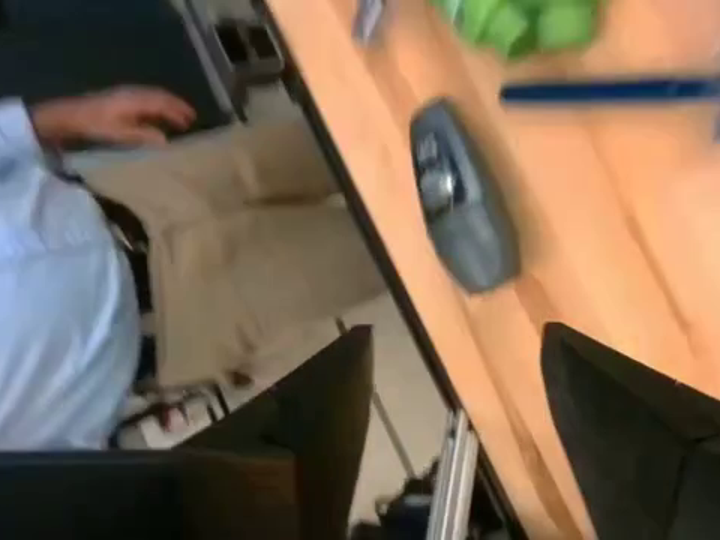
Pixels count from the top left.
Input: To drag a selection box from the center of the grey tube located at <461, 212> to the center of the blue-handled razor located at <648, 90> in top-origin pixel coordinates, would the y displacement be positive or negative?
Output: negative
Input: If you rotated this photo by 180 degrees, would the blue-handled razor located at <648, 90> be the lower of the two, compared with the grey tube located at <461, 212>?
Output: yes
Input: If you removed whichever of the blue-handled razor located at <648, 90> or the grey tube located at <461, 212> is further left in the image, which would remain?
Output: the blue-handled razor
